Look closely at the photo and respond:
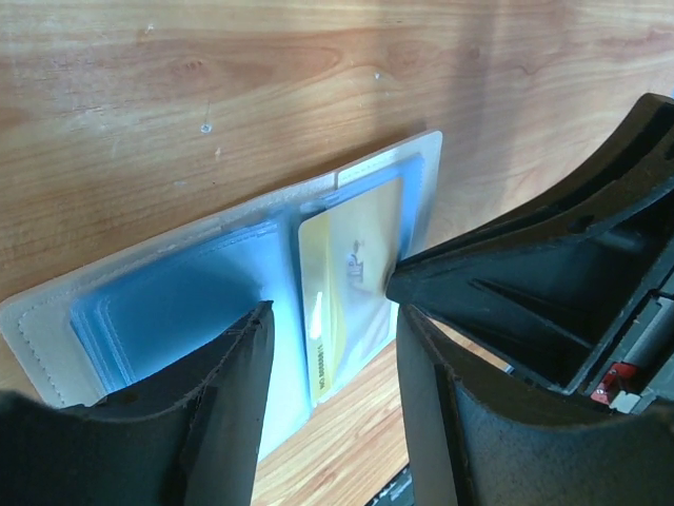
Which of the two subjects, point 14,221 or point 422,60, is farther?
point 422,60

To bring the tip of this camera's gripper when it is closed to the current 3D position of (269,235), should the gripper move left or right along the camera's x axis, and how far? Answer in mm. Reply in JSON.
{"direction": "left", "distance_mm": 21}

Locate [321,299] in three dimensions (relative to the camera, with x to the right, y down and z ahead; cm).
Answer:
(-0.6, 1.8, 17.2)

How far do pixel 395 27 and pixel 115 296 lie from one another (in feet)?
0.41

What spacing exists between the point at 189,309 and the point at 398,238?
0.308ft

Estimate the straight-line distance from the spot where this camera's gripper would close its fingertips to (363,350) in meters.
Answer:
0.07

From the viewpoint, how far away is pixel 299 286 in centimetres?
16.4

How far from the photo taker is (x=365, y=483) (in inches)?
10.91

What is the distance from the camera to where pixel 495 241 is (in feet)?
0.55

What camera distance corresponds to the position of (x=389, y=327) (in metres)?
0.22

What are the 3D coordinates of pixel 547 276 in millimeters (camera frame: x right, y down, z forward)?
(75, 8, 162)

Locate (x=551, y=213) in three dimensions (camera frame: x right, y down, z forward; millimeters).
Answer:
(81, -15, 172)

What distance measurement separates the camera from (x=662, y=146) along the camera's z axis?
0.14 m

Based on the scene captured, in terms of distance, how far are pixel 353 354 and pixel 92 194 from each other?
0.424 feet

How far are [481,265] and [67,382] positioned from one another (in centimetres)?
13.7

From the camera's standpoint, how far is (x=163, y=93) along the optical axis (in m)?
0.11

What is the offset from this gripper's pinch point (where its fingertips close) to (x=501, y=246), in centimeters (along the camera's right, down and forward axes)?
(6.1, -2.1, 1.5)

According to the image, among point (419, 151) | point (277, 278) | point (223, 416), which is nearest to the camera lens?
point (223, 416)

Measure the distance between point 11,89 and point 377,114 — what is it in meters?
0.11

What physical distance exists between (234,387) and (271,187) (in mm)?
74

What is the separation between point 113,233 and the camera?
4.51 inches

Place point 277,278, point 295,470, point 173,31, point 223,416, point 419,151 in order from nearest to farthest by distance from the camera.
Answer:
point 223,416 → point 173,31 → point 277,278 → point 419,151 → point 295,470

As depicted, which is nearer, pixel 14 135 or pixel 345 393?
pixel 14 135

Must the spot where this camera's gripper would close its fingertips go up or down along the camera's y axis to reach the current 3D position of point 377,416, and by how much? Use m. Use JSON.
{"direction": "down", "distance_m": 0.074}

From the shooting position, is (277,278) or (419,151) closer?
(277,278)

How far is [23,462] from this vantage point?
35mm

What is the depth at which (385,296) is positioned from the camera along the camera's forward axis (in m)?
0.20
